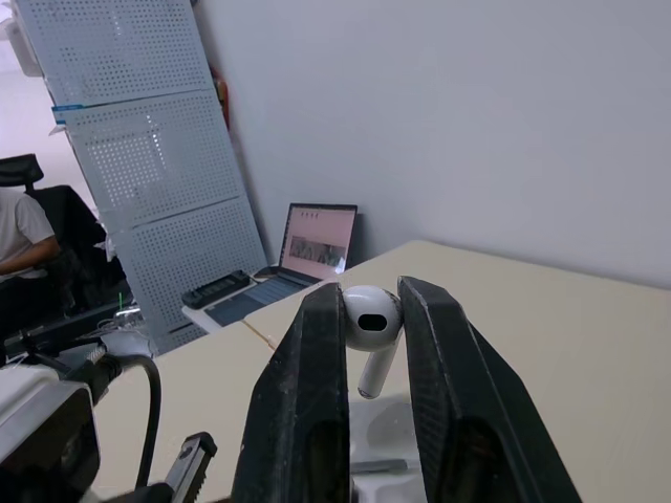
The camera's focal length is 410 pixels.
closer to camera: the grey perforated panel at x=136, y=156 or the spot at x=371, y=385?
(a) the grey perforated panel at x=136, y=156
(b) the spot at x=371, y=385
=> (b) the spot at x=371, y=385
Say which is nearer to the lens: the spot at x=126, y=240 or the spot at x=358, y=303.
(a) the spot at x=358, y=303
(b) the spot at x=126, y=240
=> (a) the spot at x=358, y=303
The spot at x=304, y=274 further away than the spot at x=323, y=356?
(a) Yes
(b) No
=> (a) Yes
4.8cm: is the spot at x=259, y=398 farther than that from the camera?
(a) No
(b) Yes
=> (b) Yes
depth from camera for the spot at x=70, y=414
(a) 7.0cm
(b) 3.4cm
(c) 14.2cm
(d) 28.8cm
=> (c) 14.2cm
Checking: how far is the grey perforated panel at x=136, y=156 from the spot at x=126, y=240?
(a) 17.5cm
(b) 28.1cm
(c) 72.5cm
(d) 45.1cm
=> (b) 28.1cm
What's the spatial distance between the spot at x=304, y=274 and the spot at x=371, y=385?
(a) 1035.6cm
(b) 101.2cm
(c) 477.1cm
(d) 219.8cm
=> (b) 101.2cm
